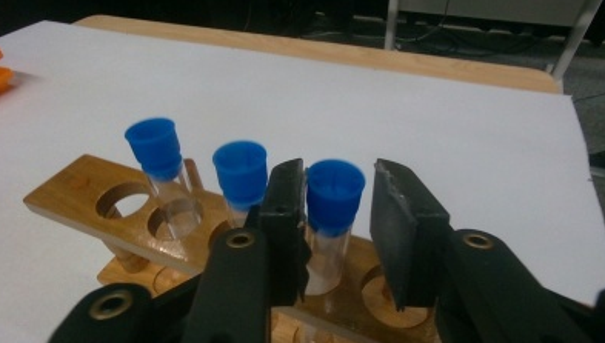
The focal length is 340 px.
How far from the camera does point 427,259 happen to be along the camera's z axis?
7.0 cm

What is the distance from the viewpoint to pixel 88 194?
150 millimetres

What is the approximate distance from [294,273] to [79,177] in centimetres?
13.6

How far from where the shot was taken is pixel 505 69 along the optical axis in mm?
416

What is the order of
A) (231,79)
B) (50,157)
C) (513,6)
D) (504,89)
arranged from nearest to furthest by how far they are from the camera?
(50,157)
(504,89)
(231,79)
(513,6)

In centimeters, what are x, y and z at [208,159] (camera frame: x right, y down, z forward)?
(-8.2, -1.1, 29.5)

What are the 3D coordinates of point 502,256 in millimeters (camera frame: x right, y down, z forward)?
(37, 15, 60)

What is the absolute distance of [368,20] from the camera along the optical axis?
2.14 m

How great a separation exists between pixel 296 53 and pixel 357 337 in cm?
44.0

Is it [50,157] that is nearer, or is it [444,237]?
[444,237]

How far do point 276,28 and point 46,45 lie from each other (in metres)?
1.40

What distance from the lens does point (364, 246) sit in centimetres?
12.1

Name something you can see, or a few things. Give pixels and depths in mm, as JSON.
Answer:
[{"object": "wooden rack", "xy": [79, 196], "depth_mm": 150}]

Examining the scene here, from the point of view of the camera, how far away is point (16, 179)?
0.959ft

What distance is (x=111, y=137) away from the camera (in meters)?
0.33

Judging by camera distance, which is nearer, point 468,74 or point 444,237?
point 444,237

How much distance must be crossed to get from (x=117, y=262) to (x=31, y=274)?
0.07 meters

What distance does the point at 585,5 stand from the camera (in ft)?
4.10
